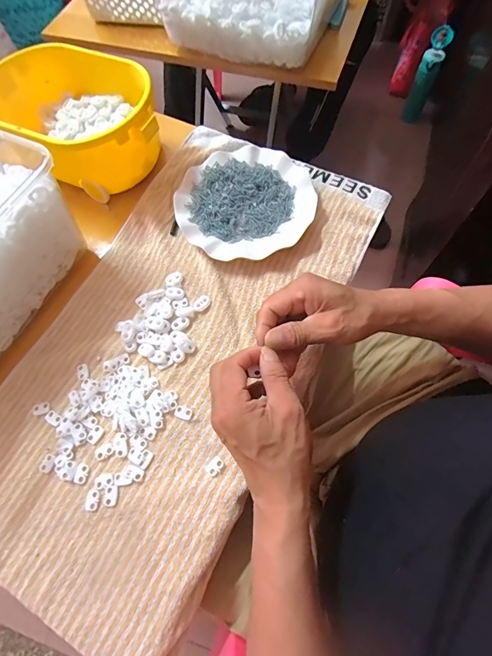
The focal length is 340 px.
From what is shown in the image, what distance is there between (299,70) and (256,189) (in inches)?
11.31

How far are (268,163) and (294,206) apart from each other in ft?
0.269

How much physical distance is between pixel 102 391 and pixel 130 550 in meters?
0.158

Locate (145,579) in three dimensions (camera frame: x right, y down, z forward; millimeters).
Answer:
(-93, 230, 313)

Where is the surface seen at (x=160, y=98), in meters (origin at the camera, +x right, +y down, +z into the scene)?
(-0.258, -0.695, 1.034)

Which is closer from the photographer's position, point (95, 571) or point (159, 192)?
point (95, 571)

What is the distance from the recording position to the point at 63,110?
508mm

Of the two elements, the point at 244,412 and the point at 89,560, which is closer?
the point at 244,412

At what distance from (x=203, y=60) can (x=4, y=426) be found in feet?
2.235

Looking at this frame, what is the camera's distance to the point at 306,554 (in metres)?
0.257

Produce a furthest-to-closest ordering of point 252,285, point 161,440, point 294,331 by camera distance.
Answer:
point 252,285 > point 161,440 > point 294,331

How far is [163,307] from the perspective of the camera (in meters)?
0.407

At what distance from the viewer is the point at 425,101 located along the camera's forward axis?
3.965 feet

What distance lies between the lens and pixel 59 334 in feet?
1.371

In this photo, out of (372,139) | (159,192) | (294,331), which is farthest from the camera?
(372,139)

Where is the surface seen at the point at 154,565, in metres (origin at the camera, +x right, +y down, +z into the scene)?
(-0.085, 0.221, 0.317)

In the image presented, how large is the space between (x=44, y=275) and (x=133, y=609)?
1.171 feet

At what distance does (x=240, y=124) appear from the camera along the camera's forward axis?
1.255 m

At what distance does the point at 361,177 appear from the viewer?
1.420 meters

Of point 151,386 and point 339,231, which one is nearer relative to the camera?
point 151,386

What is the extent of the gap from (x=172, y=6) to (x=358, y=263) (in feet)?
1.768

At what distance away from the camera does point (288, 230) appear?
441 millimetres

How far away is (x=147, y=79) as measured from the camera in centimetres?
43.6
